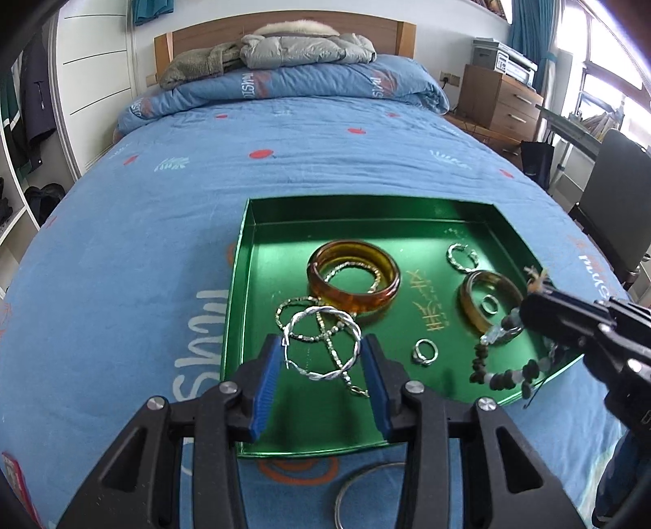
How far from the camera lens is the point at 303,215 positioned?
0.829ft

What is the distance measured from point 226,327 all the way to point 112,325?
5.51 inches

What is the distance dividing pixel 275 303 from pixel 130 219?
265mm

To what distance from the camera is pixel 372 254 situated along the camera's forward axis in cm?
21.5

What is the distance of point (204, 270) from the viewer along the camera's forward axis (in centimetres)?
21.2

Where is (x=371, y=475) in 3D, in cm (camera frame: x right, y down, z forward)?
(3.0, 12.2, 11.3)

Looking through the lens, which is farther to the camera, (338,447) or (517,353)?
(517,353)

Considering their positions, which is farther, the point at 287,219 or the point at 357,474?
the point at 287,219

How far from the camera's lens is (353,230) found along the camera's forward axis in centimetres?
25.3

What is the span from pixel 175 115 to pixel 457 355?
1.161 meters

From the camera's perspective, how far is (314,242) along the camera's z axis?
0.239 meters

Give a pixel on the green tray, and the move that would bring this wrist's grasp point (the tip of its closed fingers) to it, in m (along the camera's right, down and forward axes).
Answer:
[366,209], offset (0.047, -0.103, 0.125)

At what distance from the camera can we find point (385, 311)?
19.1cm

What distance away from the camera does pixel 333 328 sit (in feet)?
0.568

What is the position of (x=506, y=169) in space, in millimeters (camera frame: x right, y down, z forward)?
(484, -274, 482)

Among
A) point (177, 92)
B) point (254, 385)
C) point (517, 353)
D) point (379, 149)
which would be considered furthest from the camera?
point (177, 92)

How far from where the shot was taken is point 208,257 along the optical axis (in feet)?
0.731

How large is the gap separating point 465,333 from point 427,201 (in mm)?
151
